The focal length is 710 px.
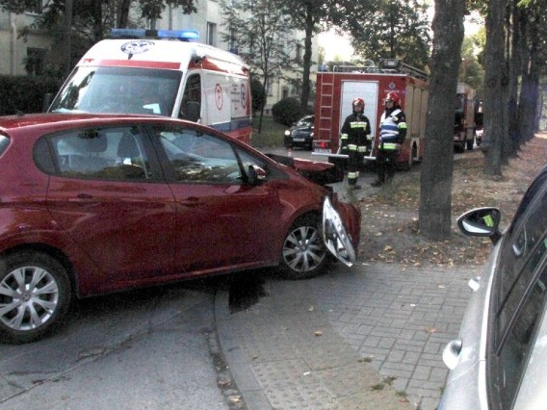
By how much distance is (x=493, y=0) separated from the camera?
54.6 feet

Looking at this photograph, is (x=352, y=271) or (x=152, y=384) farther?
(x=352, y=271)

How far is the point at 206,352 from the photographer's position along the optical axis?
511 cm

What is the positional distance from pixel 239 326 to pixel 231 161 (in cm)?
153

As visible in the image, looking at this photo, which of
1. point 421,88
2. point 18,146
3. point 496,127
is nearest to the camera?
point 18,146

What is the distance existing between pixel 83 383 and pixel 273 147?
945 inches

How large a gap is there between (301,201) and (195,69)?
5.13 metres

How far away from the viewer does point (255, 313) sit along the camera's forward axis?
5942 millimetres

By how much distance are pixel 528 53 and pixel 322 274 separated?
2895 centimetres

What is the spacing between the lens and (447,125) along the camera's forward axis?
326 inches

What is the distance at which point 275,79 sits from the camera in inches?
1504

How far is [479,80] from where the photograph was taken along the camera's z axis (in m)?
70.9

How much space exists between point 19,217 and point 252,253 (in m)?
2.13

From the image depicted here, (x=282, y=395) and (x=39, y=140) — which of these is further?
(x=39, y=140)

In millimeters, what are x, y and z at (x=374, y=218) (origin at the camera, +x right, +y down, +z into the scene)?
(1382, 191, 9710)

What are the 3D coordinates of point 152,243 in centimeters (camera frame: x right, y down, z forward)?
(-95, 30, 562)

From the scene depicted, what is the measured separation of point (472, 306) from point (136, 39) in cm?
971

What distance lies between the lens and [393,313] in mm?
5862

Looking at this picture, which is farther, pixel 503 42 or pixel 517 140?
pixel 517 140

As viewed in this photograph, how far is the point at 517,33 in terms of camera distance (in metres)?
24.8

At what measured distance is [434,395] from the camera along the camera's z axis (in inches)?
167

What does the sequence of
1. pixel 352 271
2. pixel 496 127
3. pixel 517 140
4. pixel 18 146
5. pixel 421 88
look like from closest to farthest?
1. pixel 18 146
2. pixel 352 271
3. pixel 496 127
4. pixel 421 88
5. pixel 517 140

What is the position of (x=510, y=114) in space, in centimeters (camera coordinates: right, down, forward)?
(851, -326, 2507)
